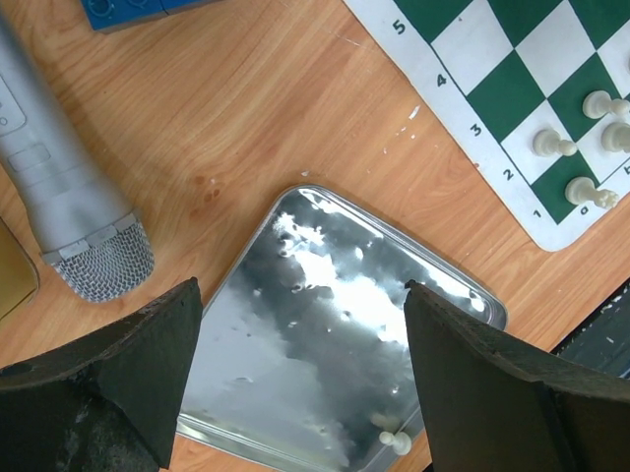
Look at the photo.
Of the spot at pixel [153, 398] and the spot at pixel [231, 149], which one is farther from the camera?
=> spot at pixel [231, 149]
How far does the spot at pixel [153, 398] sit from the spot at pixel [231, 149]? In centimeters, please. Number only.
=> 15
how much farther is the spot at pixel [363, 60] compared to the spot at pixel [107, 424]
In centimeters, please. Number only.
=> 15
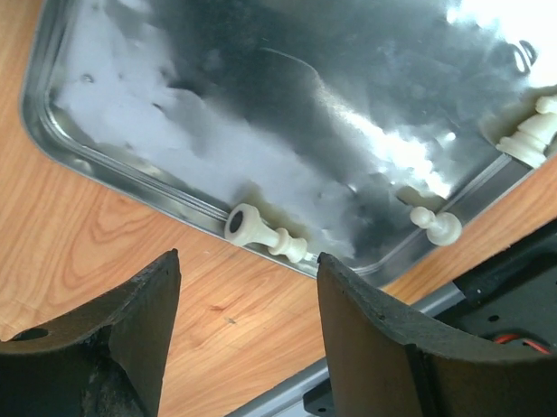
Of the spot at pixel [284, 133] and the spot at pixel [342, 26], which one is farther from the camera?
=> spot at pixel [284, 133]
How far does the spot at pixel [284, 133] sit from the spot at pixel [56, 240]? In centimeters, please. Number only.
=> 13
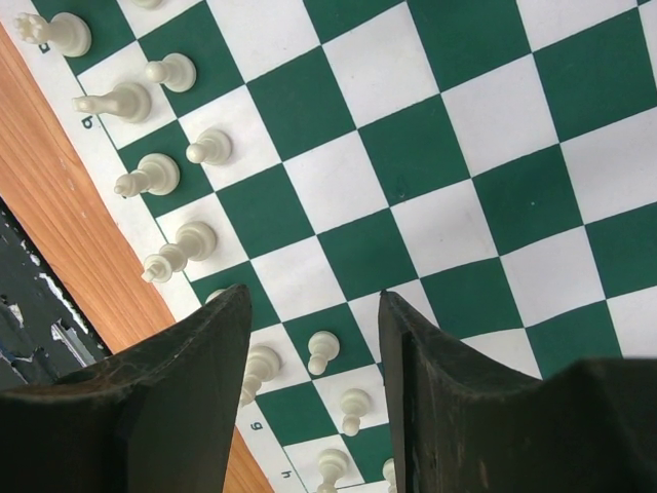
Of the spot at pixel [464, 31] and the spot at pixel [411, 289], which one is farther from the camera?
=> spot at pixel [411, 289]
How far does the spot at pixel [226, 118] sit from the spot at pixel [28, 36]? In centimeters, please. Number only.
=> 8
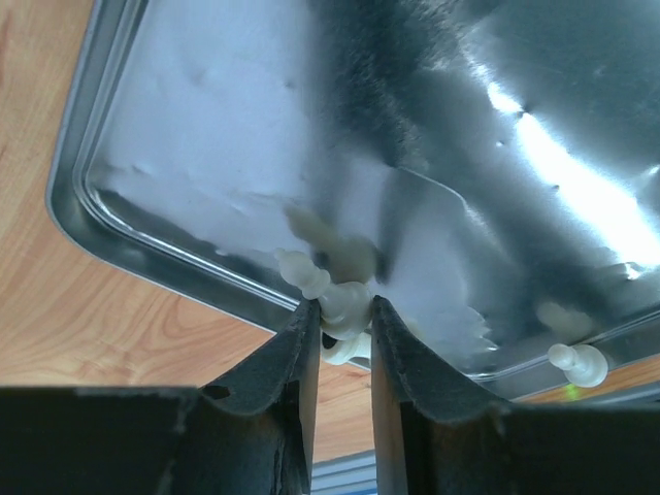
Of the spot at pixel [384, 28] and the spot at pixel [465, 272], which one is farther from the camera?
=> spot at pixel [465, 272]
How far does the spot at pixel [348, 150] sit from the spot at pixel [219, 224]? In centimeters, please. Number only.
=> 5
